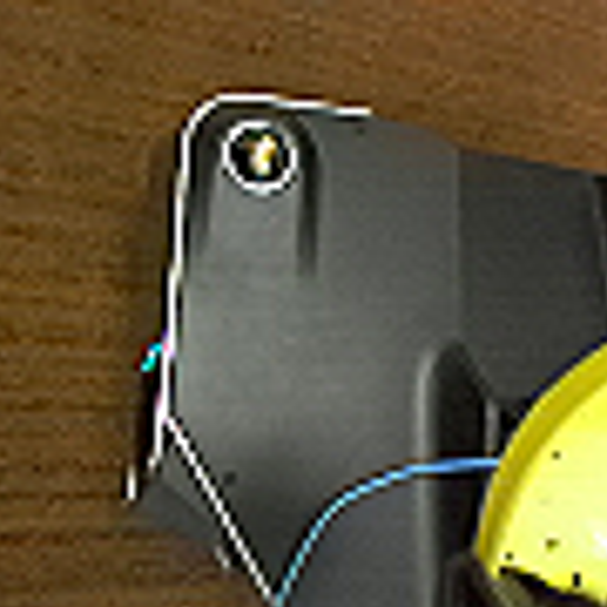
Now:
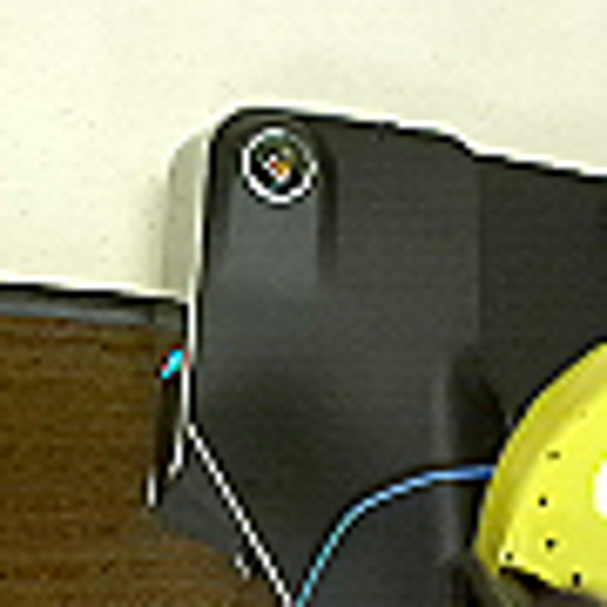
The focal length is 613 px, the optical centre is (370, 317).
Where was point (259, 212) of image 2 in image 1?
[239, 204]
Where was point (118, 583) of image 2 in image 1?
[97, 580]
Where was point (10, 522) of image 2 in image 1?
out of view
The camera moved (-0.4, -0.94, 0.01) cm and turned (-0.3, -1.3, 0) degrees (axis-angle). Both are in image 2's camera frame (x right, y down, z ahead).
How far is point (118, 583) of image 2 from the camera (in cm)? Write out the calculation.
Same point in image 1: (97, 580)
Lens distortion: small
Corrected for the turn = (97, 580) rotated by (0.3, 1.3, 0) degrees = (114, 574)
Parallax in y = 574 - 583 = -9 px, too small to triangulate
Depth by eye ≈ 65.7 cm
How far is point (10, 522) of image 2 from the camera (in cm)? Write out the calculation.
Same point in image 1: out of view, so can't triangulate
Depth by eye ≈ 62.6 cm
